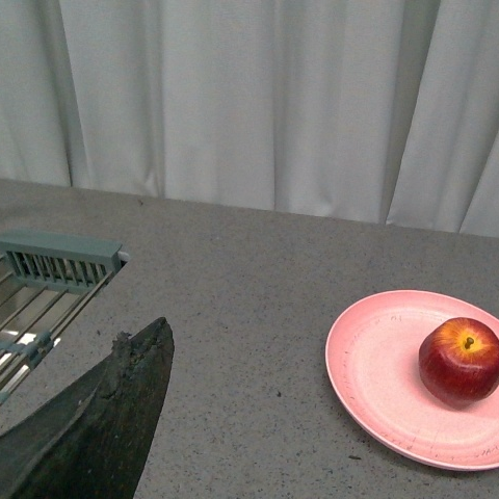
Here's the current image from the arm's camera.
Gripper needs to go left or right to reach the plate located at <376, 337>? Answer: right
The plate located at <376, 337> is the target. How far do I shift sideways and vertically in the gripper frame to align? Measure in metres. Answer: 0.077 m right, 0.258 m down
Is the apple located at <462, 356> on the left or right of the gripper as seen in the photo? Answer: right
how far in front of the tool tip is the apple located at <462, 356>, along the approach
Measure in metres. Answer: approx. 0.203 m
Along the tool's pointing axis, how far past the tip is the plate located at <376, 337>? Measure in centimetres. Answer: approx. 29.4 cm
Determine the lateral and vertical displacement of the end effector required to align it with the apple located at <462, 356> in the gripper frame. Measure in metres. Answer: 0.136 m right, 0.202 m down
